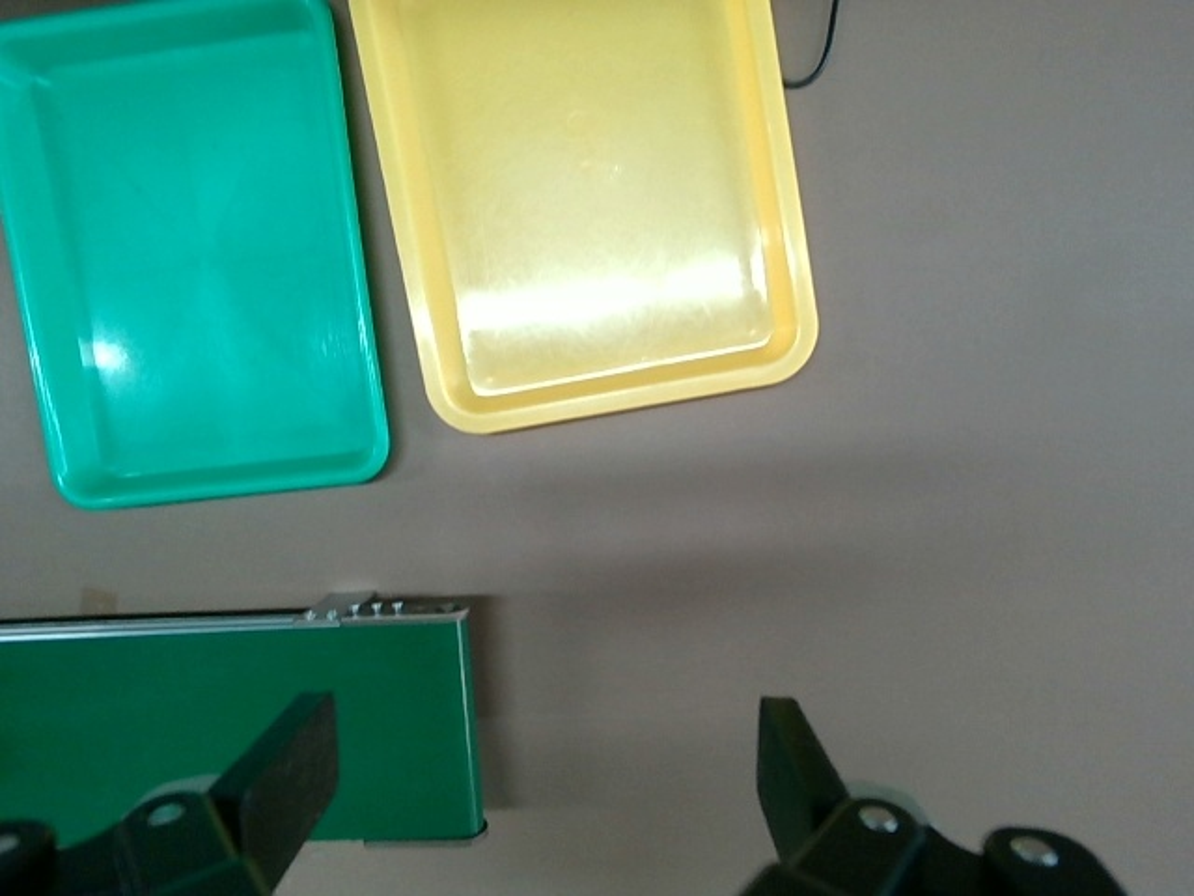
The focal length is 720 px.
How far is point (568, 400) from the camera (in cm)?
49.3
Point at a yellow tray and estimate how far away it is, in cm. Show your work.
Pixel: (590, 172)
Edges: (394, 220), (792, 160)
Size in pixels = sqrt((792 - 394)**2 + (220 - 160)**2) = 402 px
Actual size ~ 26.4 cm
Depth = focal length * actual size / size in pixels = 720 * 26.4 / 402 = 47.3 cm
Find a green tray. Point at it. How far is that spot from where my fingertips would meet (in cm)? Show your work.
Where the fingertips would meet: at (554, 713), depth ~ 16.4 cm
Green tray: at (180, 204), depth ~ 51.3 cm
Ahead = object depth - fingertip depth = 51.3 - 16.4 = 34.9 cm
Right of the fingertips ~ -29.1 cm
Down from the fingertips ~ -23.6 cm
Distance = sqrt(ahead**2 + right**2 + down**2) = sqrt(34.9**2 + (-29.1)**2 + (-23.6)**2) = 51.2 cm
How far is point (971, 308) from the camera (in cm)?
48.6
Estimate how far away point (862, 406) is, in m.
0.50
